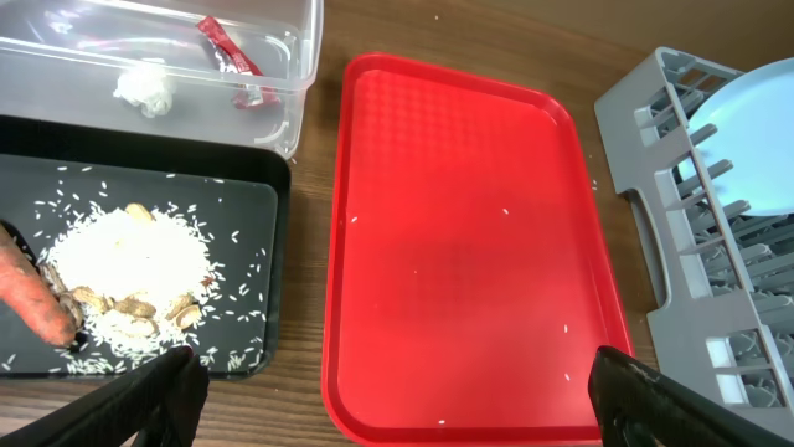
To grab the red tray at [473, 308], do I steer left or right? Reply in plain English.
For alignment with the red tray at [473, 308], the direction of travel is right.

To grab the carrot, do I steer left or right? Reply in plain English.
For alignment with the carrot, the direction of travel is left.

To grab the black tray at [130, 159], do I steer left or right? Reply in plain English.
For alignment with the black tray at [130, 159], the direction of travel is left.

Along the gripper's forward direction, how far do the fingertips have left to the red tray at [473, 308], in centimeters? No need to be exact. Reply in plain English.
Ignoring sideways offset, the red tray at [473, 308] is ahead of the fingertips along the gripper's axis by 23 centimetres.

